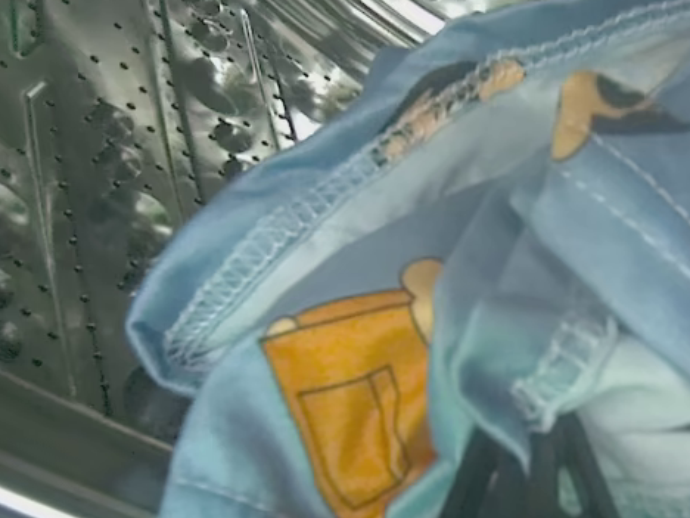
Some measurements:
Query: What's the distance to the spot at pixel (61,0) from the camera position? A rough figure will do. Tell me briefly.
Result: About 269 millimeters.
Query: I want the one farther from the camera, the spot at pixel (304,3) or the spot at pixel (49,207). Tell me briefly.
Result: That would be the spot at pixel (304,3).
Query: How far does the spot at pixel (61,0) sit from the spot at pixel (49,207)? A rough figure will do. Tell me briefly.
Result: approx 72 millimeters
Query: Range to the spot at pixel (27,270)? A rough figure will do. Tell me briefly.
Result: 237 millimeters, roughly.
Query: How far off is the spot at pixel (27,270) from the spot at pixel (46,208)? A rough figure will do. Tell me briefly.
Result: Close to 21 millimeters.
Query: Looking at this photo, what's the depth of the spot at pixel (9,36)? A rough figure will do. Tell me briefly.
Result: The spot at pixel (9,36) sits about 256 millimeters away.
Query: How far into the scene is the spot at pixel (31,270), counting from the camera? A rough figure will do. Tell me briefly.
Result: The depth is 238 millimeters.
